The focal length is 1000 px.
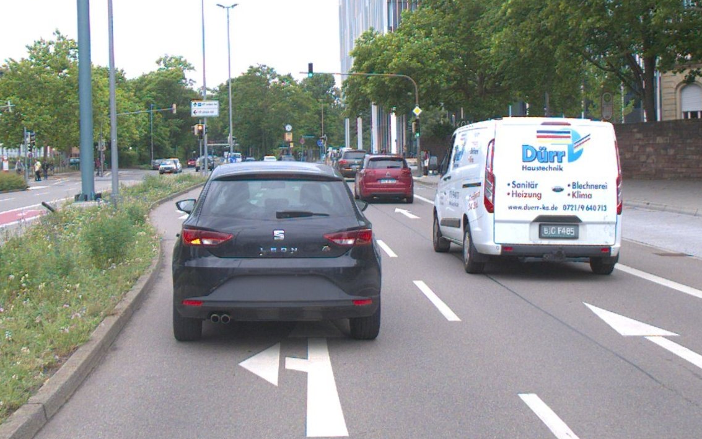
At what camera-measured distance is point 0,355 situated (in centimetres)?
715

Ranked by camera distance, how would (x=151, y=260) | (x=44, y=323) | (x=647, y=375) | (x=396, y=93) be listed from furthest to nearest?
(x=396, y=93), (x=151, y=260), (x=44, y=323), (x=647, y=375)

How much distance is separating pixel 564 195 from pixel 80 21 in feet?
56.6

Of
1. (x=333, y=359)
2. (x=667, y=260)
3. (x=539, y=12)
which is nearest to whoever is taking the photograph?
(x=333, y=359)

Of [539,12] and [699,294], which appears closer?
[699,294]

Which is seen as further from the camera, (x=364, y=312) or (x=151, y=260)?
(x=151, y=260)

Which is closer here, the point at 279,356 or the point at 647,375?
the point at 647,375

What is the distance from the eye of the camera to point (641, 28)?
3517 centimetres

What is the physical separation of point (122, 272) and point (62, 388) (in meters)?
5.43

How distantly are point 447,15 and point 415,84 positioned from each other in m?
7.38

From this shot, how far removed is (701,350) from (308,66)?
5228 centimetres

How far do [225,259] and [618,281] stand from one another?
6.89 m

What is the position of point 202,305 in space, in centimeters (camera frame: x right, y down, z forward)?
(-109, 60, 734)

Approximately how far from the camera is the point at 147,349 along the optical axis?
8.04 m

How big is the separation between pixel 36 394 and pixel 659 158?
37.4 meters

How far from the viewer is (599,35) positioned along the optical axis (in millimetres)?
41390

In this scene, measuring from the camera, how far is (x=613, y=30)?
3841 cm

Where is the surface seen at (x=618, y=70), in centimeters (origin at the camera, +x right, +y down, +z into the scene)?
(1289, -686, 4847)

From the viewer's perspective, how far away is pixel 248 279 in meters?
7.27

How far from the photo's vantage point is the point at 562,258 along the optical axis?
1215cm

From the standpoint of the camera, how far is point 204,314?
7424mm

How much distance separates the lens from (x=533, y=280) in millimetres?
12646

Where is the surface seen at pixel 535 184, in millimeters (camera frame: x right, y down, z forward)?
(2219, -408, 12112)
